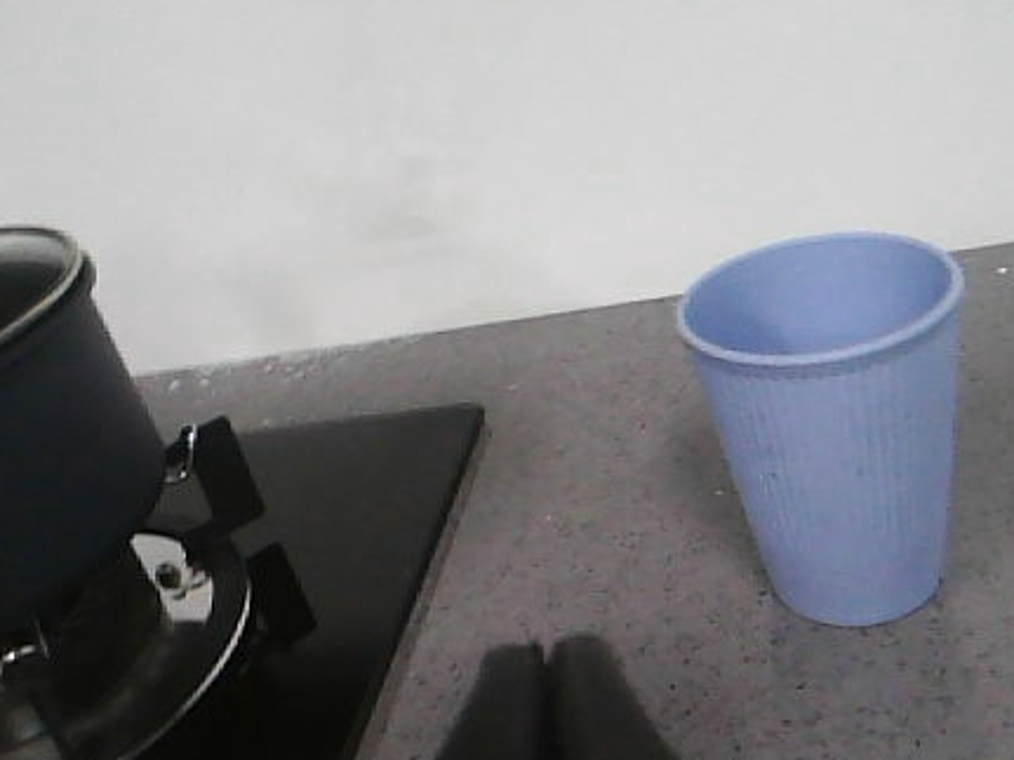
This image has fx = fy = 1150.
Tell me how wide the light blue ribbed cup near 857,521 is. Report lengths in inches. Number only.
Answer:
2.6
